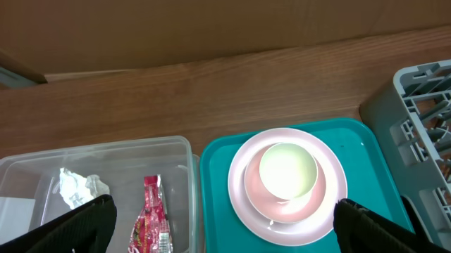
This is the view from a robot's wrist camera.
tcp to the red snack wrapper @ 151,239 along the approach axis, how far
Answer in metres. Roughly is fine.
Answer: 0.17 m.
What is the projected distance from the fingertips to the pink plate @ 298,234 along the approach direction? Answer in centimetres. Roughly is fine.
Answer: 17 cm.
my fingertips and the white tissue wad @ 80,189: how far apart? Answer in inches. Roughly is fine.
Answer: 14 in.
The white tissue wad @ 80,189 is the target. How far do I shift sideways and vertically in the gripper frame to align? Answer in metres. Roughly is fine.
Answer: 0.23 m to the left / 0.18 m down.
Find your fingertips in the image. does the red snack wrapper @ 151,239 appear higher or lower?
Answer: Lower.
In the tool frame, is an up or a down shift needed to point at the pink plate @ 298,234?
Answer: Down.
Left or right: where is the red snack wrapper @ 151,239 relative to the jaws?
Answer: Left.
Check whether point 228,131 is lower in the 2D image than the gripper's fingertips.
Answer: No.
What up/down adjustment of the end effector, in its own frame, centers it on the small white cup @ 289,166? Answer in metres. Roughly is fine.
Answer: 0.11 m down.
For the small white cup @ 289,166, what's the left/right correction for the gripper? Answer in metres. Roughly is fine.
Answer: 0.08 m to the right.
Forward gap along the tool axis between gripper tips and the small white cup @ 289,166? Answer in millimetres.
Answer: 179 mm.
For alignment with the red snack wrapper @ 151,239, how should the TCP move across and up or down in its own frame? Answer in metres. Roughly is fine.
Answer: 0.12 m to the left / 0.24 m down.
